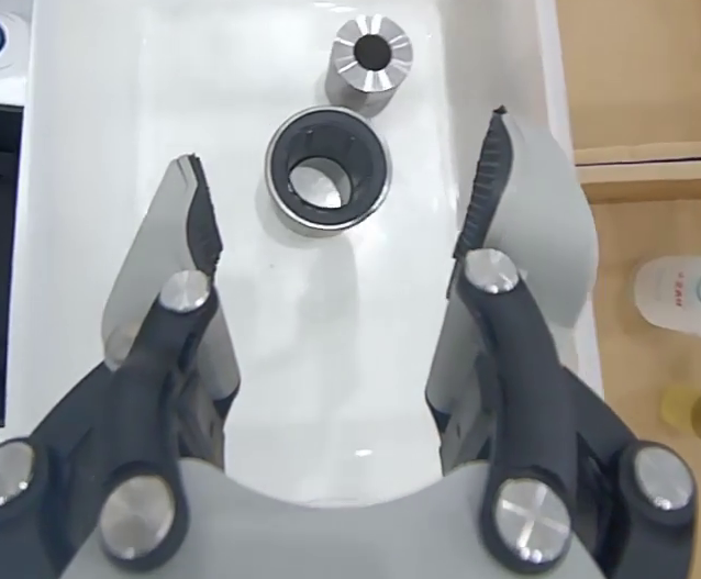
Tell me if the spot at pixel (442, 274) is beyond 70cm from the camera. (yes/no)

No

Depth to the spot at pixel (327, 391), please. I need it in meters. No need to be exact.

Roughly 0.28m

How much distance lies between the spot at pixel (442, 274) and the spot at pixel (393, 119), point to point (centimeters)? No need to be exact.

Roughly 9cm

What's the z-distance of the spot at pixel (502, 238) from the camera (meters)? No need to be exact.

Roughly 0.10m

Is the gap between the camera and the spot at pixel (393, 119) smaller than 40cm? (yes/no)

Yes

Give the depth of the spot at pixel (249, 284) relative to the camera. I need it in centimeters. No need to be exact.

Roughly 28cm

